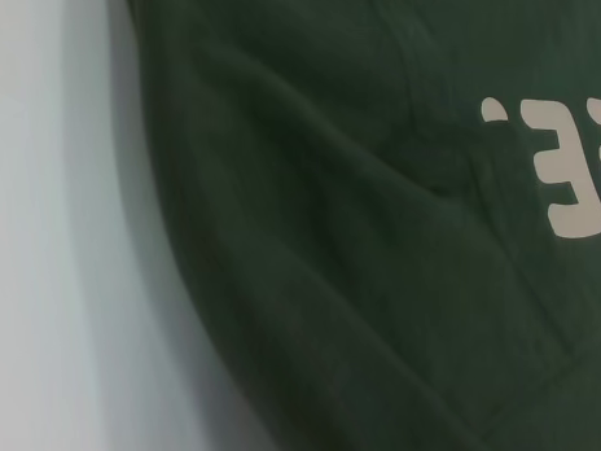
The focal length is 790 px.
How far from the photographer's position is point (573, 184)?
298 millimetres

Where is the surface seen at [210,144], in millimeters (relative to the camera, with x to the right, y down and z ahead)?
(-22, -20, 196)

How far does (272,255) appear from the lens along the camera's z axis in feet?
0.651

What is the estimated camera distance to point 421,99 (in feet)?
0.856

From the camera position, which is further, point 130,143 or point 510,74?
point 510,74

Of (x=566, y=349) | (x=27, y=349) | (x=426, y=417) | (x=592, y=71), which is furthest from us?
(x=592, y=71)

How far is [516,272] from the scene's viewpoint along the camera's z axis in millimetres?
263

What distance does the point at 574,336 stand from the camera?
26.9cm

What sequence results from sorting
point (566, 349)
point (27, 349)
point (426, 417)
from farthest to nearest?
point (566, 349) → point (426, 417) → point (27, 349)

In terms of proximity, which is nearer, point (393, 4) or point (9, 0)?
point (9, 0)

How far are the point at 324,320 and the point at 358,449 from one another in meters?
0.033

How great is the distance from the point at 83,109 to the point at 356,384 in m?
0.098

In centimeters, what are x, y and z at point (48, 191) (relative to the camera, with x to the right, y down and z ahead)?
(-5.9, -0.8, 18.3)

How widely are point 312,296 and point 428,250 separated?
2.00 inches

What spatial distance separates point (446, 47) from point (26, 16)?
0.477ft

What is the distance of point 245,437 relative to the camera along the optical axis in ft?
0.642

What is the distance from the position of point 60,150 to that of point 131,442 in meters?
0.071

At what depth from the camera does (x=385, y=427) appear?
0.675 feet

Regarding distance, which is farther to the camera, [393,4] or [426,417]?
[393,4]

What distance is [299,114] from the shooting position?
0.707 feet

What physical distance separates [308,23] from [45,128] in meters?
0.089

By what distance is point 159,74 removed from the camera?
195 millimetres

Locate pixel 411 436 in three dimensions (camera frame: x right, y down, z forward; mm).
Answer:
(29, 55, 211)
